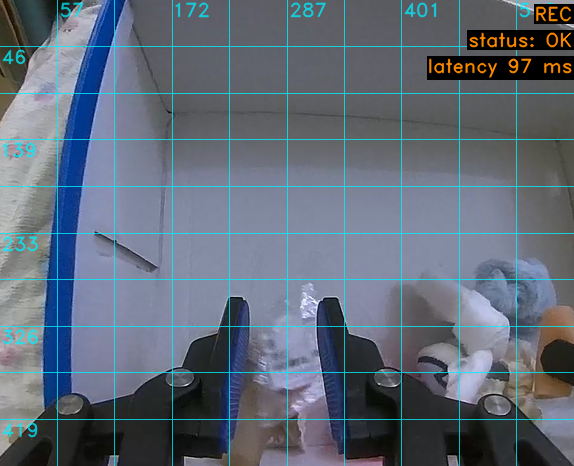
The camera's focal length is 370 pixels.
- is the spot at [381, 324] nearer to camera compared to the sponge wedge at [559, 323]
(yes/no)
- no
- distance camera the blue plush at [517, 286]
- ~17.2 cm
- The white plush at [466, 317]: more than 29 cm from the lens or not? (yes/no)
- no
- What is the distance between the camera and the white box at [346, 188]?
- ~23.3 cm
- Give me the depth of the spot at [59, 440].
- ~5.3 cm
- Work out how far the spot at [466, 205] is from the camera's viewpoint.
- ~23.6 cm
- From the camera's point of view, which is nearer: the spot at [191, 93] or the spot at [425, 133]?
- the spot at [191, 93]
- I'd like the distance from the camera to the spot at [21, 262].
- ~21.7 cm
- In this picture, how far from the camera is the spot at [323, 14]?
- ~15.2 cm
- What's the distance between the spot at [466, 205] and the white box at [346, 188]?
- ~8.8 cm
